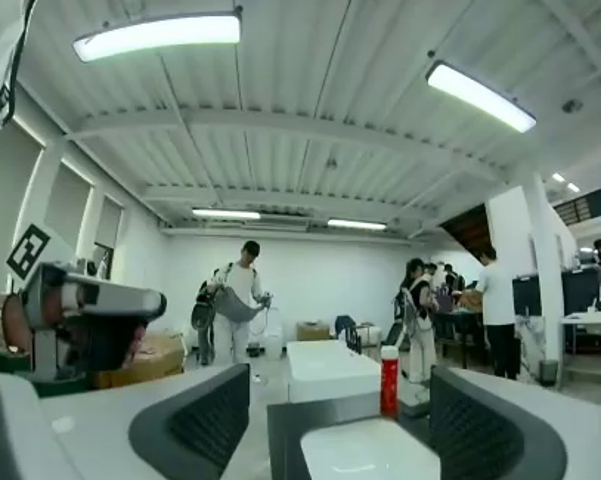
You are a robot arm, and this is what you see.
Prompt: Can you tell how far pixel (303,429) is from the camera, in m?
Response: 0.540 meters

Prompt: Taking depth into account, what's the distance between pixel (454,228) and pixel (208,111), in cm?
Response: 484.6 centimeters

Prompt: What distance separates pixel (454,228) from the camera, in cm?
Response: 418.1 centimeters

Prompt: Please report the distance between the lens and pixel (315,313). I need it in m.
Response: 4.971 meters

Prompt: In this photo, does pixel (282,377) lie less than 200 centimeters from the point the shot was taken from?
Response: no

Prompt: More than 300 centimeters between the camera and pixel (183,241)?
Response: yes

